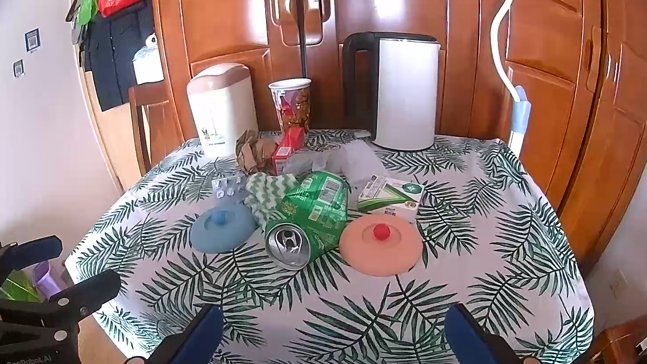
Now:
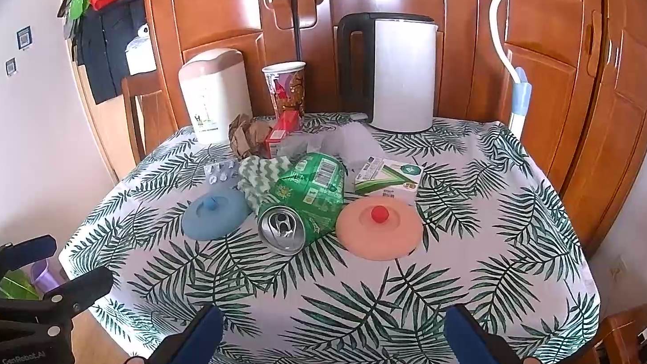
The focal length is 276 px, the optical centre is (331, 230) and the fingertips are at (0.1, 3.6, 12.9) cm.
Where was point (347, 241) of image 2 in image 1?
[350, 258]
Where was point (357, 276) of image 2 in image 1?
[359, 291]
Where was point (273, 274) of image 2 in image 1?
[279, 287]
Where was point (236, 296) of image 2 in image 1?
[244, 308]
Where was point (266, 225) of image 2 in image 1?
[273, 240]
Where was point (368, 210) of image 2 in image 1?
[370, 228]
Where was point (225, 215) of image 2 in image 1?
[232, 229]
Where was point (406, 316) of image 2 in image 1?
[405, 329]
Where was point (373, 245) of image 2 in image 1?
[375, 262]
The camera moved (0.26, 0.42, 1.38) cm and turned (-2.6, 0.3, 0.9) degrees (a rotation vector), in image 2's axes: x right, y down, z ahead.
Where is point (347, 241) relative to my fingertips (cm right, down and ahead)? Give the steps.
Same point in image 1: (350, 258)
Lens distortion: small
Without the rotation = (350, 258) rotated by (2.6, -0.3, -0.9) degrees = (349, 245)
Disparity in y = 245 - 241 = 4 px, too small to triangulate
Estimated depth ≈ 28.5 cm
Right of the camera = (x - centre x) × depth / focal length = (347 - 331) × 28.5 / 276 = 1.7 cm
Down from the camera = (y - centre y) × depth / focal length = (241 - 230) × 28.5 / 276 = 1.1 cm
Offset = (right, down, depth) - fingertips = (1.7, 1.1, 28.5) - (0.1, 3.6, 12.9) = (1.6, -2.5, 15.6) cm
Would the fingertips close on that exact spot? no
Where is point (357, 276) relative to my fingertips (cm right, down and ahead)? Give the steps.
Same point in image 1: (359, 291)
Lens distortion: small
Without the rotation = (359, 291) rotated by (2.6, -0.3, -0.9) degrees = (358, 278)
Disparity in y = 278 - 276 = 2 px, too small to triangulate
Estimated depth ≈ 25.8 cm
Right of the camera = (x - centre x) × depth / focal length = (357 - 331) × 25.8 / 276 = 2.4 cm
Down from the camera = (y - centre y) × depth / focal length = (276 - 230) × 25.8 / 276 = 4.3 cm
Offset = (right, down, depth) - fingertips = (2.4, 4.3, 25.8) - (0.1, 3.6, 12.9) = (2.3, 0.7, 12.9) cm
Would the fingertips close on that exact spot? no
